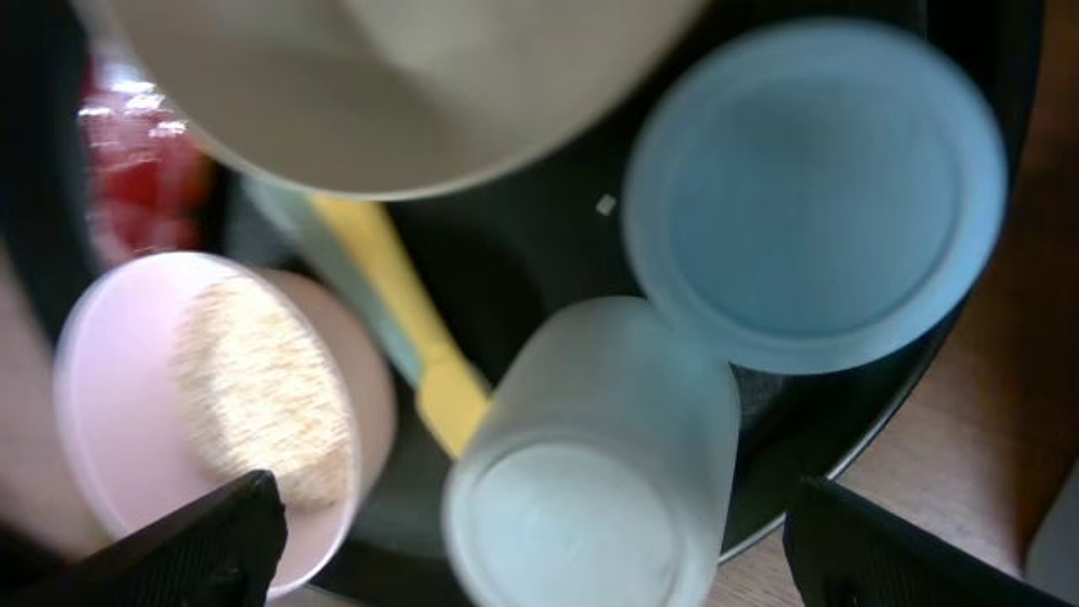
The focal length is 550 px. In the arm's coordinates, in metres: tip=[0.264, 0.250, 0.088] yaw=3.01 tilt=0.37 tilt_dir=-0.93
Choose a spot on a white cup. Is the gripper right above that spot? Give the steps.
White cup: pixel (589, 456)
Going straight down, the gripper lands at: (550, 470)
Offset right in the image ~ 0.008 m
Offset up in the image ~ 0.003 m
Image right, in the arm's axes = (cos(yaw), sin(yaw)) = (cos(3.01), sin(3.01)) = (-0.991, 0.131)
Image up, in the arm's axes = (-sin(yaw), cos(yaw)) = (-0.131, -0.991)
Move = offset right * image right + offset up * image up = 0.008 * (-0.991, 0.131) + 0.003 * (-0.131, -0.991) = (-0.008, -0.002) m
Goal = tip + move = (0.264, 0.250) + (-0.008, -0.002) = (0.256, 0.248) m
Distance to move = sqrt((-0.008)**2 + (-0.002)**2) = 0.008 m
Lined up (within 0.02 m)? 0.008 < 0.02, so yes
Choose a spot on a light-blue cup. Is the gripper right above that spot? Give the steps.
Light-blue cup: pixel (816, 193)
Going straight down, the gripper lands at: (550, 470)
Offset right in the image ~ 0.044 m
Offset up in the image ~ 0.052 m
Image right, in the arm's axes = (cos(yaw), sin(yaw)) = (cos(3.01), sin(3.01)) = (-0.991, 0.131)
Image up, in the arm's axes = (-sin(yaw), cos(yaw)) = (-0.131, -0.991)
Move = offset right * image right + offset up * image up = 0.044 * (-0.991, 0.131) + 0.052 * (-0.131, -0.991) = (-0.050, -0.046) m
Goal = tip + move = (0.264, 0.250) + (-0.050, -0.046) = (0.214, 0.204) m
Distance to move = sqrt((-0.050)**2 + (-0.046)**2) = 0.068 m
Lined up (within 0.02 m)? 0.068 >= 0.02, so no
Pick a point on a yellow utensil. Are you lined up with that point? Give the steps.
Yellow utensil: pixel (405, 304)
Going straight down, the gripper lands at: (550, 470)
Offset right in the image ~ -0.073 m
Offset up in the image ~ 0.017 m
Image right, in the arm's axes = (cos(yaw), sin(yaw)) = (cos(3.01), sin(3.01)) = (-0.991, 0.131)
Image up, in the arm's axes = (-sin(yaw), cos(yaw)) = (-0.131, -0.991)
Move = offset right * image right + offset up * image up = -0.073 * (-0.991, 0.131) + 0.017 * (-0.131, -0.991) = (0.070, -0.026) m
Goal = tip + move = (0.264, 0.250) + (0.070, -0.026) = (0.334, 0.224) m
Distance to move = sqrt(0.070**2 + (-0.026)**2) = 0.075 m
Lined up (within 0.02 m)? 0.075 >= 0.02, so no
